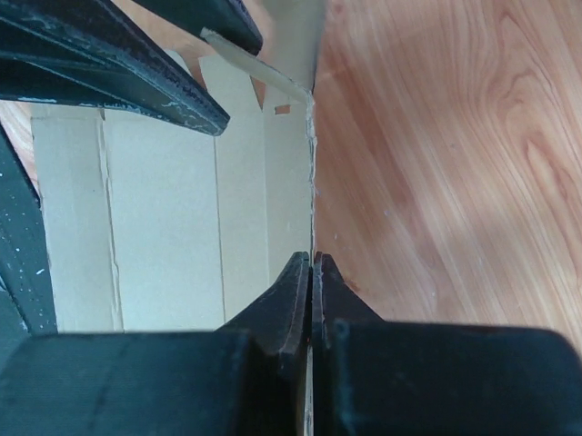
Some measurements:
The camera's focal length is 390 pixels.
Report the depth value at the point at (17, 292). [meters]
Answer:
0.342 m
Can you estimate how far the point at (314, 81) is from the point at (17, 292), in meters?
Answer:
0.304 m
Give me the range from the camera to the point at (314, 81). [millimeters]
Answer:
277 mm
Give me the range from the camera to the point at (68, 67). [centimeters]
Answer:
10.6 cm
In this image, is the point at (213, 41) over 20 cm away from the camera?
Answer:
no
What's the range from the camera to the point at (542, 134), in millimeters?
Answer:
251 mm
